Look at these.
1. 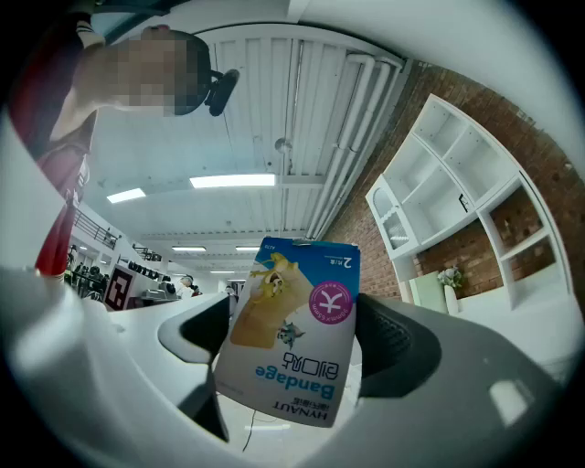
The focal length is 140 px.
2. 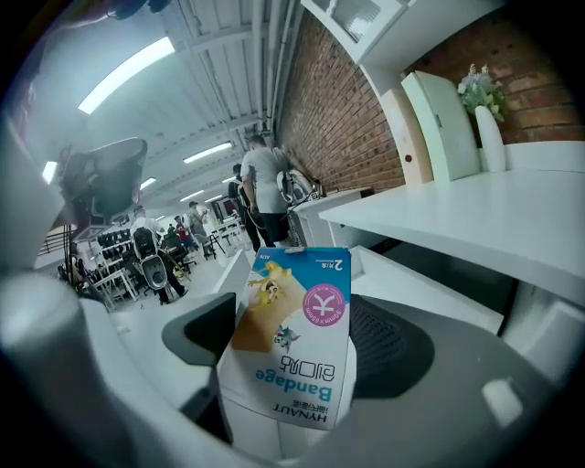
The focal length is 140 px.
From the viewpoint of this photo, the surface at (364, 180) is 1.03 metres away.
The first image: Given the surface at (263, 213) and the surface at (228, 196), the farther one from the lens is the surface at (263, 213).
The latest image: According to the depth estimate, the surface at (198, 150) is 2.87 metres from the camera.
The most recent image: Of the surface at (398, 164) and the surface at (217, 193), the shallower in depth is the surface at (398, 164).
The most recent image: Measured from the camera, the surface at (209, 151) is 2.78 metres away.
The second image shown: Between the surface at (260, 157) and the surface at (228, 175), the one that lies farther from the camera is the surface at (228, 175).
